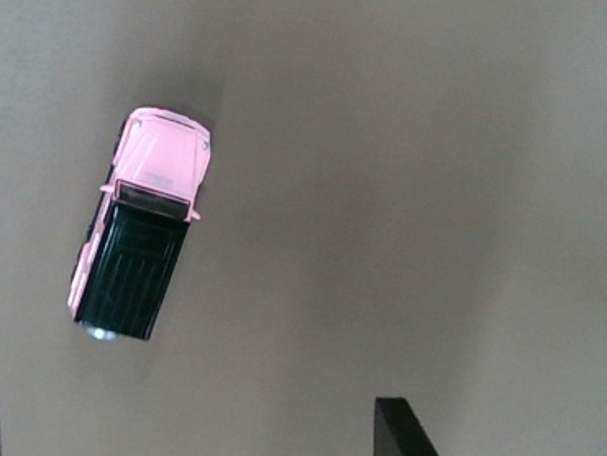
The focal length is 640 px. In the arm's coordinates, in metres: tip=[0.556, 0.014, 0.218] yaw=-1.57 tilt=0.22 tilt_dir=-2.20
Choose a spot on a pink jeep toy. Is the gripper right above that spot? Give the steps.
Pink jeep toy: at (140, 243)
Going straight down, the gripper lands at: (148, 213)
Gap right in the image ≈ -0.005 m
Gap up in the image ≈ -0.016 m
Image right, in the arm's axes = (cos(yaw), sin(yaw)) = (cos(-1.57), sin(-1.57)) = (0.001, -1.000)
Image up, in the arm's axes = (-sin(yaw), cos(yaw)) = (1.000, 0.001)
Move = gap right * image right + gap up * image up = -0.005 * (0.001, -1.000) + (-0.016) * (1.000, 0.001) = (-0.016, 0.005) m
New position = tip + move = (0.556, 0.014) + (-0.016, 0.005) = (0.540, 0.019) m
Length of the move = sqrt((-0.016)^2 + 0.005^2) = 0.017 m
Lined up (within 0.02 m)? 0.017 < 0.02, so yes
